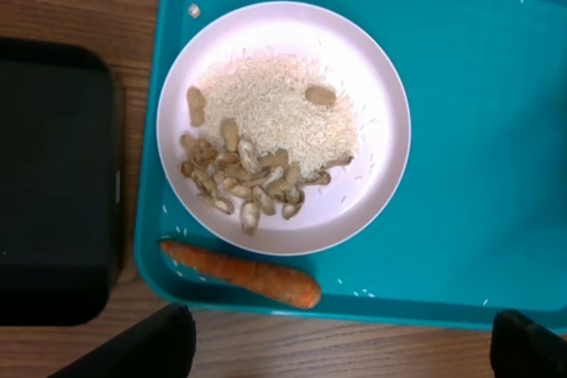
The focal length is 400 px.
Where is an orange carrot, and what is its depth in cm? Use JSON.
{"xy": [273, 281], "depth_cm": 30.2}
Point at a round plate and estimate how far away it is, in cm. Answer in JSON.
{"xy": [278, 27], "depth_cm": 29.6}
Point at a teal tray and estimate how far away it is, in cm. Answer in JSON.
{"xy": [520, 47], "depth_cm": 34.1}
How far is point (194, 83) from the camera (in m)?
0.292
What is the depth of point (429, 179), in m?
0.341
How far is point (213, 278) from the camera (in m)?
0.313
